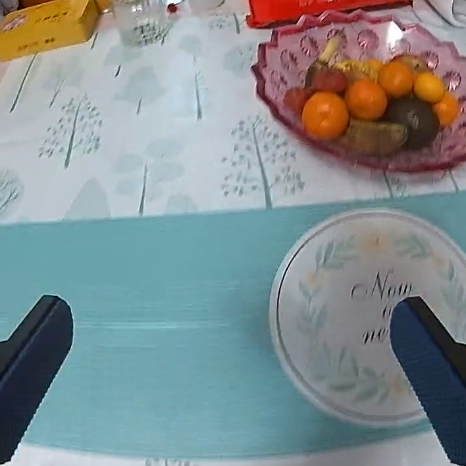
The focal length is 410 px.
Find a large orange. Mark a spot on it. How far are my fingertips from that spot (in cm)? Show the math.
Where the fingertips would meet: at (225, 294), depth ≈ 13.1 cm
Large orange: at (326, 118), depth ≈ 37.3 cm
Ahead = object depth − fingertip depth = 37.3 − 13.1 = 24.2 cm
Right of the fingertips ≈ 9.5 cm
Down from the fingertips ≈ -10.1 cm
Total distance = √(ahead² + right² + down²) = √(24.2² + 9.5² + (-10.1)²) = 27.9 cm
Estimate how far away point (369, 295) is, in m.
0.332
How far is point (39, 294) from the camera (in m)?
0.355
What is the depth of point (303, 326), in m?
0.322
